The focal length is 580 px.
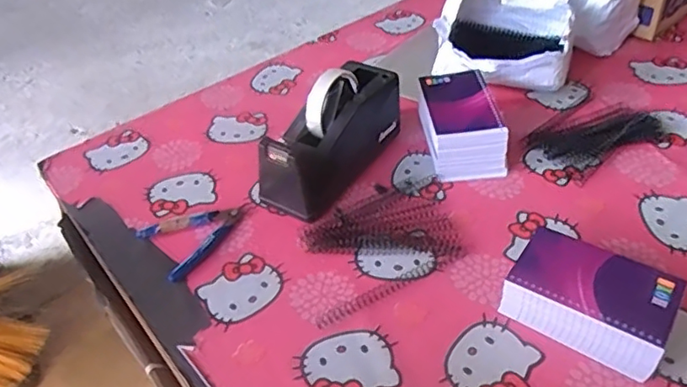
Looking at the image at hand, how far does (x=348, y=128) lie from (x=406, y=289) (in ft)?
0.66

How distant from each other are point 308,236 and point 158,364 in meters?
0.20

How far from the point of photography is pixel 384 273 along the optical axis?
59.6 cm

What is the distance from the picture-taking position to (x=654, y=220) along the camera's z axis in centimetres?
62.7

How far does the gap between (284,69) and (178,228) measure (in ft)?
1.27

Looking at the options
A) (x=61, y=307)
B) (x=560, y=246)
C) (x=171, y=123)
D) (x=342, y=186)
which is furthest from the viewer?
(x=61, y=307)

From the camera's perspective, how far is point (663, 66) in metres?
0.86

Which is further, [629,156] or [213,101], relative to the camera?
[213,101]

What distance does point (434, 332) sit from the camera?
53.7 cm

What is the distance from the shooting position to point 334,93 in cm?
66.9

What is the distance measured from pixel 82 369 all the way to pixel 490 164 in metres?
1.32

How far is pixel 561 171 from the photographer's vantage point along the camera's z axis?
69.8cm

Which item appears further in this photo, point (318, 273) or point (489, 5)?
point (489, 5)

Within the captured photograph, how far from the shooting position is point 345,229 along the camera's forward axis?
63.7 cm

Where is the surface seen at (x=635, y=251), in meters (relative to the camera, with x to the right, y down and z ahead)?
(0.301, 0.059, 0.597)

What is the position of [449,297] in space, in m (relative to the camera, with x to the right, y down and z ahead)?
(0.104, 0.102, 0.568)

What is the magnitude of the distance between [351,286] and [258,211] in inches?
6.49

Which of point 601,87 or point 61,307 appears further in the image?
point 61,307

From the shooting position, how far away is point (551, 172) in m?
0.70

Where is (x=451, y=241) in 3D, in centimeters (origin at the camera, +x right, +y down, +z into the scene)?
(11.6, 5.1, 62.2)

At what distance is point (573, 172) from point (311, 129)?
1.037 ft

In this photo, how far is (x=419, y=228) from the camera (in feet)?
2.10

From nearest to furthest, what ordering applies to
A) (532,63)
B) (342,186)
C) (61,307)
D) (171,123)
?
(342,186), (532,63), (171,123), (61,307)
